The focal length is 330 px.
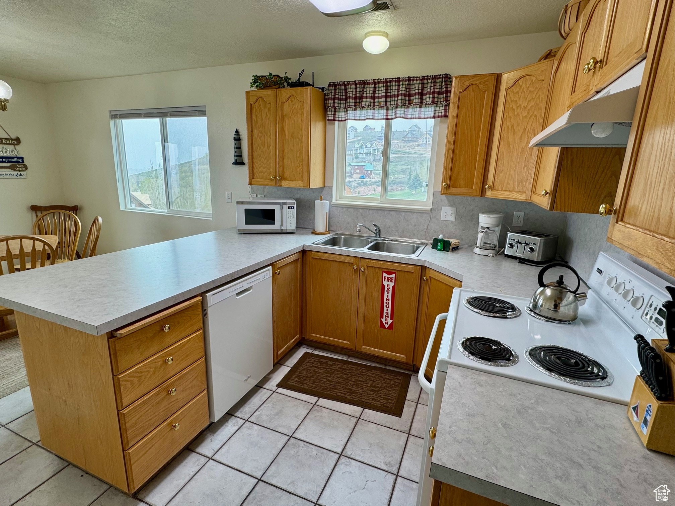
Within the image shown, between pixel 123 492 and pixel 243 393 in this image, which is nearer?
pixel 123 492

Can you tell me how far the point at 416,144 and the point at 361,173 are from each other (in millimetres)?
517

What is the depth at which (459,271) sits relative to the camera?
6.45 ft

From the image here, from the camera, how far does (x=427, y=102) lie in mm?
2516

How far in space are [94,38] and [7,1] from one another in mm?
587

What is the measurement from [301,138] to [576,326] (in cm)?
222

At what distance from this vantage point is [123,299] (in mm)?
1366

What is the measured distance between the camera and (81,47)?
9.23 feet

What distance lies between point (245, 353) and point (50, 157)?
4225mm

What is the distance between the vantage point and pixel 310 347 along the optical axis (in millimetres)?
2775

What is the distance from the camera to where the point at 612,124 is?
0.99 meters

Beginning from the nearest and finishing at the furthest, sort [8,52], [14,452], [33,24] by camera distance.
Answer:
[14,452], [33,24], [8,52]

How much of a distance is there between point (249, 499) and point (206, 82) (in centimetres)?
342

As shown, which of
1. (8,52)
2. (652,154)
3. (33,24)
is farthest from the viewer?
(8,52)

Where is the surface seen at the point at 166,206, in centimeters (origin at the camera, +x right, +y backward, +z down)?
(-200, -391, -55)

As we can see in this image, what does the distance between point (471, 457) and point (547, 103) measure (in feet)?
6.35

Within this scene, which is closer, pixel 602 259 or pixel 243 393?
pixel 602 259

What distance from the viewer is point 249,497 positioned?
4.86 feet

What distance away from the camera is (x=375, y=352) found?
2.51 meters

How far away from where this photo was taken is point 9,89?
258 cm

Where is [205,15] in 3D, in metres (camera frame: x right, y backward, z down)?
(-0.85, -2.14, -1.53)

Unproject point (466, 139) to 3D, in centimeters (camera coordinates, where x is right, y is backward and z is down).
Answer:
(88, -227, -77)

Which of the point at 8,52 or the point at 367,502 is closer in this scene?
the point at 367,502
